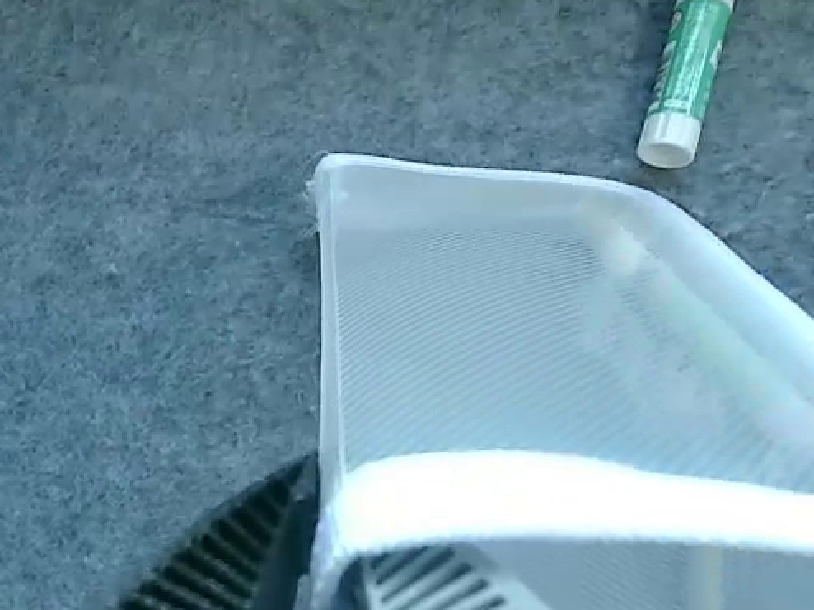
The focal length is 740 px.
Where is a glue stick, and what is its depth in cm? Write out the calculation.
Pixel: (669, 134)
Opposite edges: (662, 57), (715, 70)
Span in the image = sqrt((715 - 662)**2 + (70 - 57)**2) = 55 px
True span ~ 1.9 cm
Distance from the camera = focal length * true span / span in the image = 740 * 1.9 / 55 = 25.6 cm
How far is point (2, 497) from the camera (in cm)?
30.1
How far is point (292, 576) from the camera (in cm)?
11.3
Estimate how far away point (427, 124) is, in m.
0.30
